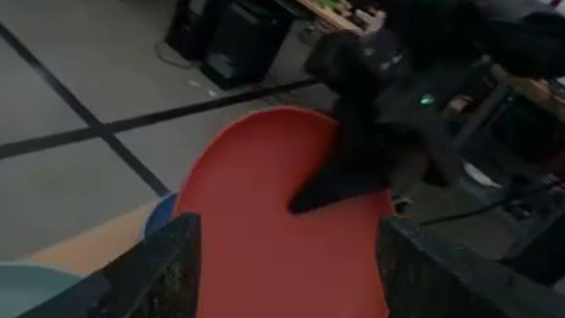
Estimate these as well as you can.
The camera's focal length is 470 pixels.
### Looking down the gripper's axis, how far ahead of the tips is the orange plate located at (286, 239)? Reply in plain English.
Along the gripper's pointing direction, the orange plate located at (286, 239) lies ahead of the fingertips by 0.234 m.

